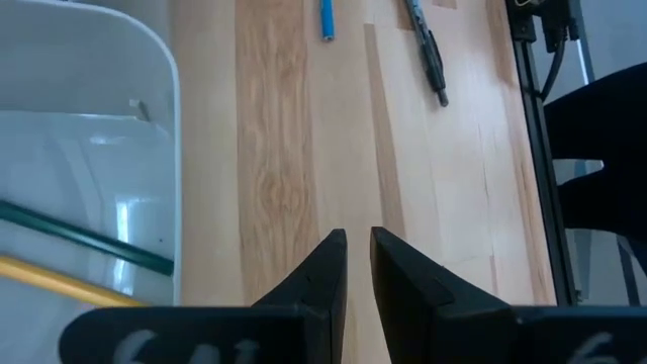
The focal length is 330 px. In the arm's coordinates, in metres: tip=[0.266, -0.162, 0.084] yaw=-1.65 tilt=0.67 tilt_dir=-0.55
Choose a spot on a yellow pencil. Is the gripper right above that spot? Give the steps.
Yellow pencil: pixel (18, 271)
Spot straight below the gripper: (292, 252)
Gap right in the picture ≈ -0.126 m
Gap up in the picture ≈ -0.010 m
Picture right, in the arm's axes = (cos(yaw), sin(yaw)) = (cos(-1.65), sin(-1.65)) = (-0.079, -0.997)
Picture up, in the arm's axes = (-sin(yaw), cos(yaw)) = (0.997, -0.079)
Move = gap right × picture right + gap up × picture up = -0.126 × (-0.079, -0.997) + (-0.010) × (0.997, -0.079) = (0.000, 0.126) m
Target = tip + move = (0.266, -0.162) + (0.000, 0.126) = (0.266, -0.036) m
Length of the move = √(0.000² + 0.126²) = 0.126 m
Lined up (within 0.02 m)? 0.126 ≥ 0.02, so no
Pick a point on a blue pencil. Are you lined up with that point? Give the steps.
Blue pencil: pixel (329, 21)
Spot straight below the gripper: (292, 252)
Gap right in the picture ≈ 0.018 m
Gap up in the picture ≈ 0.154 m
Picture right, in the arm's axes = (cos(yaw), sin(yaw)) = (cos(-1.65), sin(-1.65)) = (-0.079, -0.997)
Picture up, in the arm's axes = (-sin(yaw), cos(yaw)) = (0.997, -0.079)
Move = gap right × picture right + gap up × picture up = 0.018 × (-0.079, -0.997) + 0.154 × (0.997, -0.079) = (0.152, -0.030) m
Target = tip + move = (0.266, -0.162) + (0.152, -0.030) = (0.418, -0.192) m
Length of the move = √(0.152² + (-0.030)²) = 0.155 m
Lined up (within 0.02 m)? 0.155 ≥ 0.02, so no
